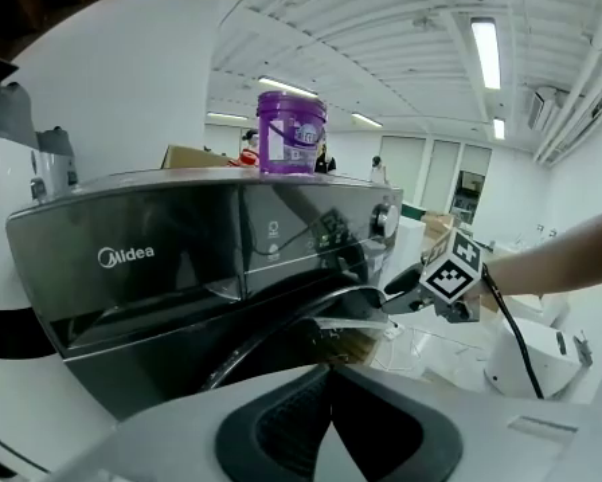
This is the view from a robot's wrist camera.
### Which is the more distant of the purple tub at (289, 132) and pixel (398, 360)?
It would be pixel (398, 360).

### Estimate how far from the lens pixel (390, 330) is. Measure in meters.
I'd say 1.434 meters.

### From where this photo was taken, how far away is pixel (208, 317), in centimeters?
Close to 19.8 centimeters.

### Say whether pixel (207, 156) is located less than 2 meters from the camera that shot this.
Yep

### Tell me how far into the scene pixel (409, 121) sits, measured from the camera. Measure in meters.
4.206 meters, roughly.

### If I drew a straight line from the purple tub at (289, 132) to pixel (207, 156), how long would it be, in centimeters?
The distance is about 78.1 centimeters.

